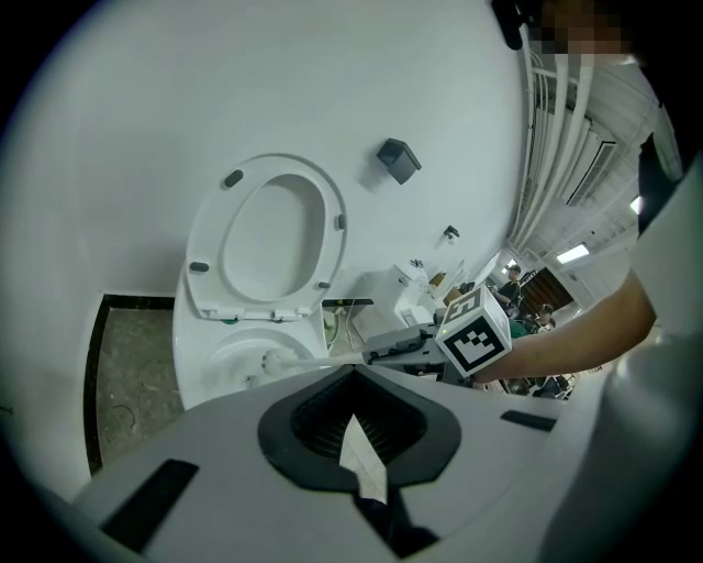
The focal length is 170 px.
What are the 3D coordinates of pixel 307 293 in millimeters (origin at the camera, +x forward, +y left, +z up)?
(480, 127, -30)

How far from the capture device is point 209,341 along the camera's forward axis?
1.040 ft

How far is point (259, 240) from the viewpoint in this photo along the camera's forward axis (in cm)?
35.4

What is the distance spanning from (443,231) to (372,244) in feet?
2.83

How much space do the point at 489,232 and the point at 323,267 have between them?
10.481 ft

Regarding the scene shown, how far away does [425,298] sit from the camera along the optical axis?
1.77 meters

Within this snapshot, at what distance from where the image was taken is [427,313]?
1.23 m

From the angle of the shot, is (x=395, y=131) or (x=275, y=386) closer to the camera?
(x=275, y=386)

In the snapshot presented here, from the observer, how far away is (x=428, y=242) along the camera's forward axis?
57.10 inches

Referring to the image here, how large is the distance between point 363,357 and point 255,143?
2.208 ft

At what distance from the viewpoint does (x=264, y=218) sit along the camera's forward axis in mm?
335

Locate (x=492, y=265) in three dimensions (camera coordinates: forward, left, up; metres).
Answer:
(3.401, -3.574, 0.438)

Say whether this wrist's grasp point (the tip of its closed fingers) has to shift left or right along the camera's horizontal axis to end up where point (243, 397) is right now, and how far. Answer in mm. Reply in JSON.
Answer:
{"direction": "left", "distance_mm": 58}

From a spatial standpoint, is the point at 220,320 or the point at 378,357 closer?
the point at 378,357

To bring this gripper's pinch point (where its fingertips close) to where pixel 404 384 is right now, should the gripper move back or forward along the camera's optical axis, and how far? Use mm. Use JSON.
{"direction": "back", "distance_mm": 31}

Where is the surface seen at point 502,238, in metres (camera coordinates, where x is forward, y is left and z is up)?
(3.281, -3.893, 1.150)

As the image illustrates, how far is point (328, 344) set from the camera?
1.04 meters

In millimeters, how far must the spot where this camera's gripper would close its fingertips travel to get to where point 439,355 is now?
137

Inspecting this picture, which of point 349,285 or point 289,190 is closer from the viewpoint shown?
point 289,190

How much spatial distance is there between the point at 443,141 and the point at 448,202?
1.796 feet

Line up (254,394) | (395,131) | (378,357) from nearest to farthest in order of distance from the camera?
(254,394) < (378,357) < (395,131)

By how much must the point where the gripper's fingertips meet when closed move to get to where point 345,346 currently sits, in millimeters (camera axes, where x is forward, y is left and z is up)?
(1020, 41, -401)

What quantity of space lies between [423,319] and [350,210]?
84.8 centimetres

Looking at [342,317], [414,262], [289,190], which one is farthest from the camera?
[342,317]

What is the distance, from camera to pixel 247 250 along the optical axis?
0.35 meters

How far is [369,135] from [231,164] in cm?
58.7

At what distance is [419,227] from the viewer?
119.4 centimetres
